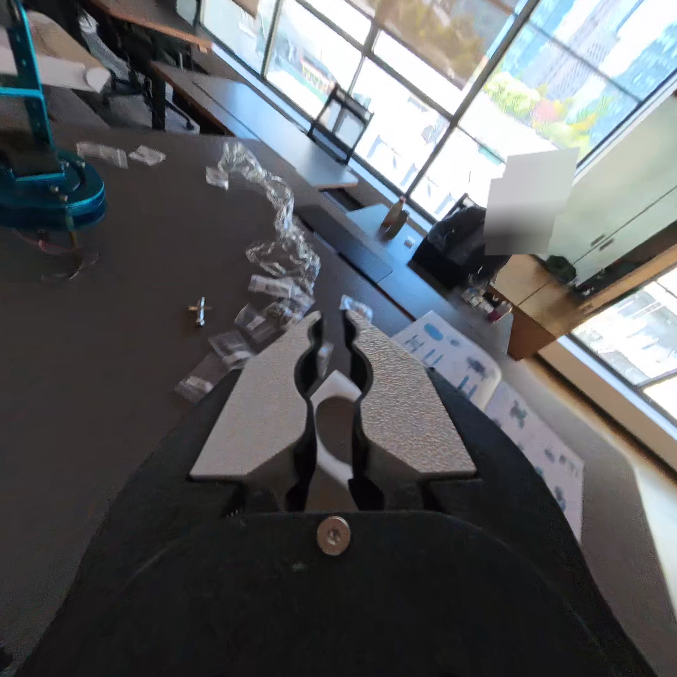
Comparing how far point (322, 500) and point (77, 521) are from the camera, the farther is point (322, 500).
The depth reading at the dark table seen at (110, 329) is 0.304 meters.
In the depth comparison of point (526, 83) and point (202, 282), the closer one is point (202, 282).
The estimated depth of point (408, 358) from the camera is 0.100 meters.
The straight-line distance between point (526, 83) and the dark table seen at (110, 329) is 3.662 meters.
